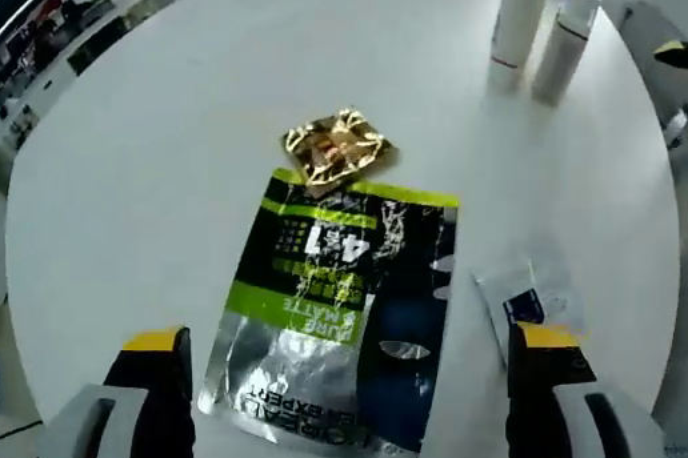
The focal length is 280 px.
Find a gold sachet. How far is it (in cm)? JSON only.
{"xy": [338, 145], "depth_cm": 18.9}
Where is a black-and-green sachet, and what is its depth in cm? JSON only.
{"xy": [335, 308], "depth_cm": 13.7}
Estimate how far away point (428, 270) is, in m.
0.143
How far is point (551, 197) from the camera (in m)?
0.156
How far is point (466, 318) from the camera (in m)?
0.129
